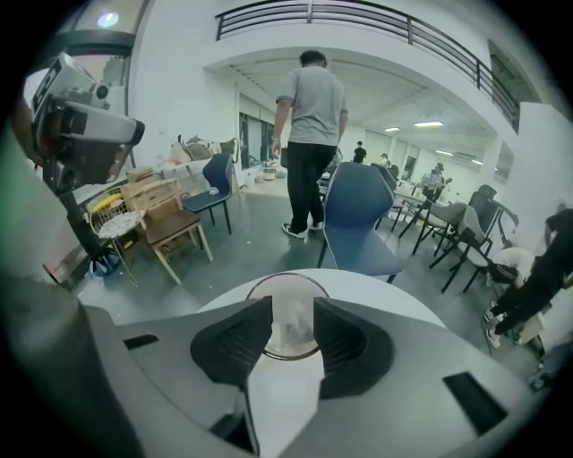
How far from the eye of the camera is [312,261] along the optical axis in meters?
1.369

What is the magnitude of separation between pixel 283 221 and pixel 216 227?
970 millimetres

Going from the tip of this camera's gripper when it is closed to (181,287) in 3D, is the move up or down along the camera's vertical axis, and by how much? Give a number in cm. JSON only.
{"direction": "down", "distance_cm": 45.3}

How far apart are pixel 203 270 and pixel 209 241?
468 millimetres

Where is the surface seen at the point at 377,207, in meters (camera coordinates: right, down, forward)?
(0.590, -0.152, 0.819)

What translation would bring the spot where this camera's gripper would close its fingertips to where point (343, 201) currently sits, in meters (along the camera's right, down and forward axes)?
(0.344, -0.234, 0.705)

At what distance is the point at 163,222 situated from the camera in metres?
0.905

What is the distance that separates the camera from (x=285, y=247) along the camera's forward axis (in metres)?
1.530

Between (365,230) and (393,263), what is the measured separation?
1.050 feet

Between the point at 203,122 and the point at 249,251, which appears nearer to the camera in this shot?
the point at 249,251

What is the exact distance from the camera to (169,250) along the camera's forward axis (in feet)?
3.851

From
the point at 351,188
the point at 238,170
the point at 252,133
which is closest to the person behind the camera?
the point at 351,188

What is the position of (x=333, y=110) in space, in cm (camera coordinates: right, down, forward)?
(34.9, -95.8, 84.8)

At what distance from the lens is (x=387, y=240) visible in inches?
67.05

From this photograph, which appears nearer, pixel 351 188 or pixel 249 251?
pixel 351 188

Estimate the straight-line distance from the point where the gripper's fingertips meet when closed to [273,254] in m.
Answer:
1.338

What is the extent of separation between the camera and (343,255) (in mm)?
689

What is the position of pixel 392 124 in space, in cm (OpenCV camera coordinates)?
(439.3, -452.3, 408.9)

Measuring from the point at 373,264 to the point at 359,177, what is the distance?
1.727 ft

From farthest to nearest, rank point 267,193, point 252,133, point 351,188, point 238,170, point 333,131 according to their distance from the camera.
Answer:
point 252,133
point 238,170
point 267,193
point 333,131
point 351,188

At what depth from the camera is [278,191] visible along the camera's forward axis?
11.112ft

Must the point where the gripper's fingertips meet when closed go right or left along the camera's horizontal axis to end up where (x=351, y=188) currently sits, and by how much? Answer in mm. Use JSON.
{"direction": "right", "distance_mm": 389}

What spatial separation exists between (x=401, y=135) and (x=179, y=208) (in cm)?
853.0

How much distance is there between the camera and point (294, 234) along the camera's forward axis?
65.96 inches

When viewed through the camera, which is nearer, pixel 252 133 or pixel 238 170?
pixel 238 170

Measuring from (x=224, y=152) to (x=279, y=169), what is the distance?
3546mm

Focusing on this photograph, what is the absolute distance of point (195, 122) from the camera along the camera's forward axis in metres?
1.789
